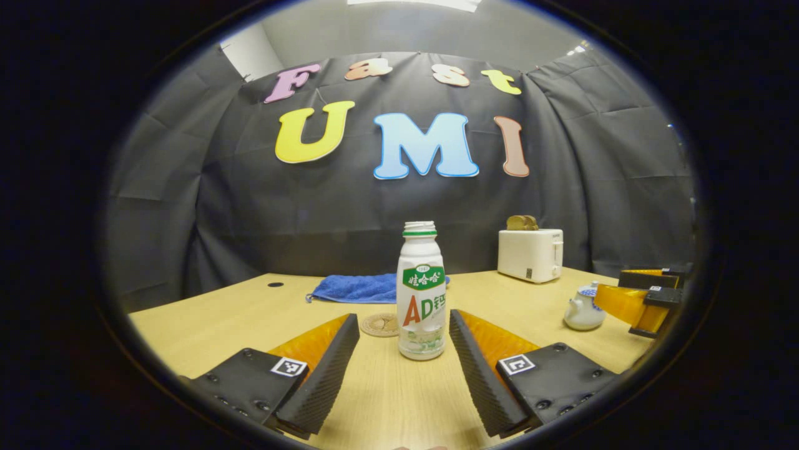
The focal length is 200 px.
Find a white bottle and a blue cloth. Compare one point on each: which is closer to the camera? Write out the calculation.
White bottle: pixel (420, 267), depth ≈ 21.4 cm
Blue cloth: pixel (342, 288), depth ≈ 46.9 cm
Comparison: 21.4 < 46.9
Closer: white bottle
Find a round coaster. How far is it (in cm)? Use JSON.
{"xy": [378, 325], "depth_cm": 33.3}
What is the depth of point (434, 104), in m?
0.657
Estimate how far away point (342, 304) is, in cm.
44.6
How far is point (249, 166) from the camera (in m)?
0.627
